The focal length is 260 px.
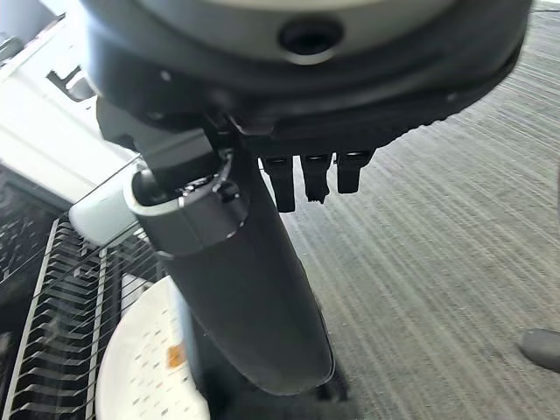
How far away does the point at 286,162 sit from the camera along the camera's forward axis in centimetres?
10.3

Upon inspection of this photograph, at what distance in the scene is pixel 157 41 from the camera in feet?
0.145

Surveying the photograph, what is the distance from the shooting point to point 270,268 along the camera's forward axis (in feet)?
0.260

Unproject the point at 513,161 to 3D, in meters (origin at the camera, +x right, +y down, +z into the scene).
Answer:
(0.589, -0.146, 0.669)

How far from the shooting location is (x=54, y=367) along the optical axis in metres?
0.355

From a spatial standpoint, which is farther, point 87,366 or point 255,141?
point 87,366

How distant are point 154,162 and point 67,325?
1.593ft

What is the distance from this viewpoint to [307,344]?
0.324 ft

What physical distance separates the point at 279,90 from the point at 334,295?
702 mm

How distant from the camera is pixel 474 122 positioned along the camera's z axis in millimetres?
776

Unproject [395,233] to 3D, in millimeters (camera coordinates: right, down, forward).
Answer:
(310, 38, 713)

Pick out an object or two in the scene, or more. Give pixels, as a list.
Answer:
- plate (145, 368)

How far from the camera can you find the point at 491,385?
1.573ft

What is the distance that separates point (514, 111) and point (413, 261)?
524 mm

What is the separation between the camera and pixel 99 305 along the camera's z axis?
1.529 ft

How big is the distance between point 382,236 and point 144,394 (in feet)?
2.044

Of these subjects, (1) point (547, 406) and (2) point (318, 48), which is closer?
(2) point (318, 48)

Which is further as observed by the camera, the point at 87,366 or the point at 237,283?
the point at 87,366
